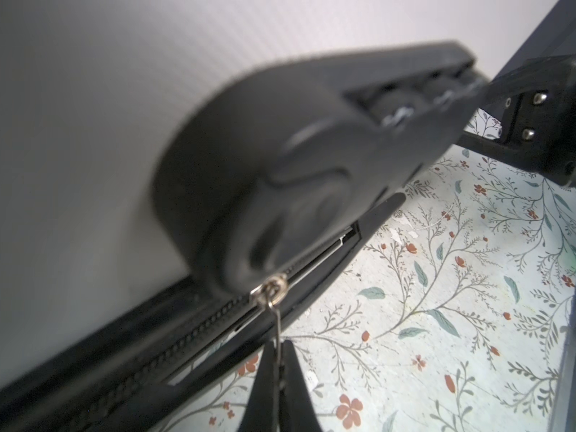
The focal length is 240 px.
which one closer to camera, pixel (332, 368) or pixel (248, 407)? Answer in JSON.
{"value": "pixel (248, 407)"}
For this image, is the camera closer to pixel (563, 403) or not, when compared with pixel (370, 396)? Answer in JSON.
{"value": false}
How far is pixel (370, 314) away from pixel (370, 396), in cm? Answer in JSON.
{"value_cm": 5.3}
